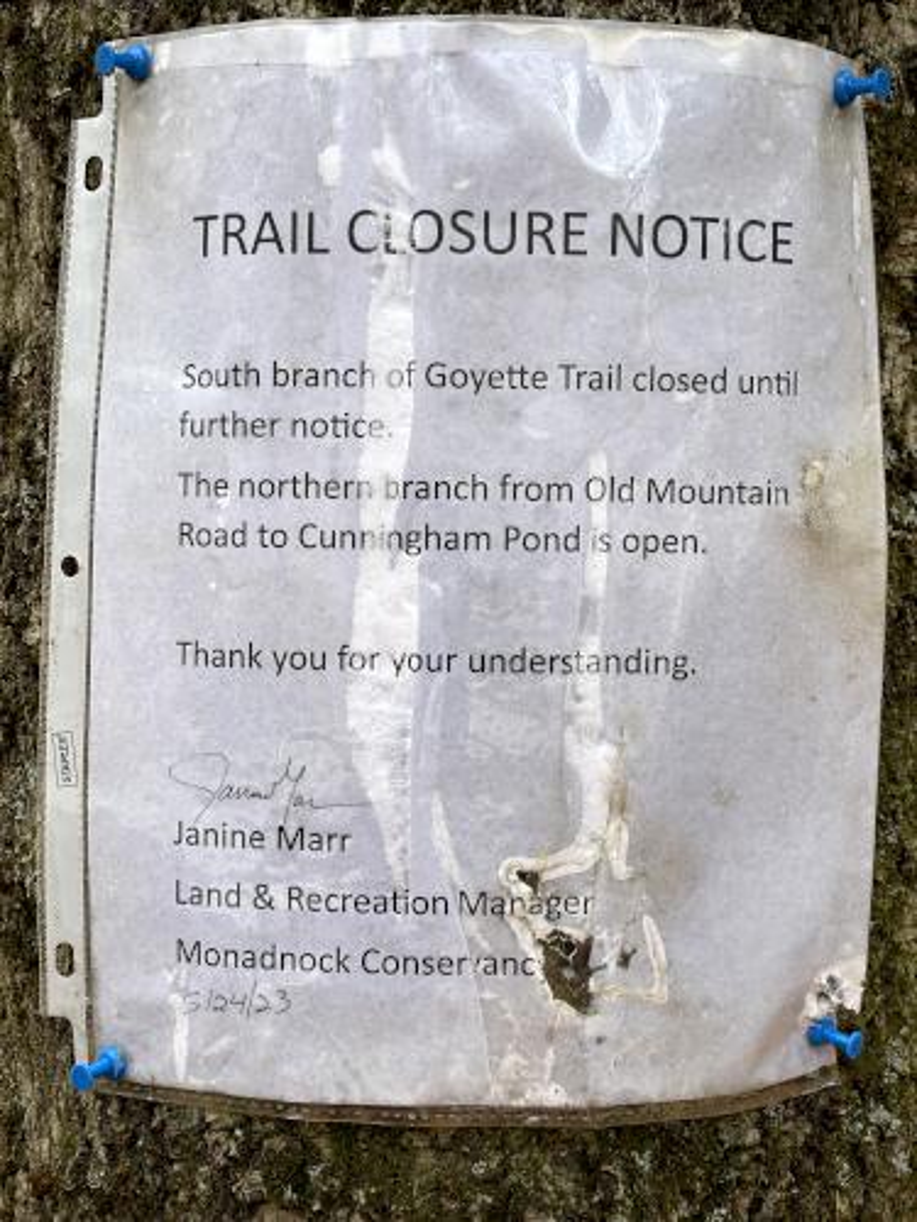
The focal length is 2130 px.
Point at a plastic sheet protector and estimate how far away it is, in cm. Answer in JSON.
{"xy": [463, 568], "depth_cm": 54.8}
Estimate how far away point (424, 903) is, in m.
0.554
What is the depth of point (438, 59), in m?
0.545
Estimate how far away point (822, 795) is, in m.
0.562
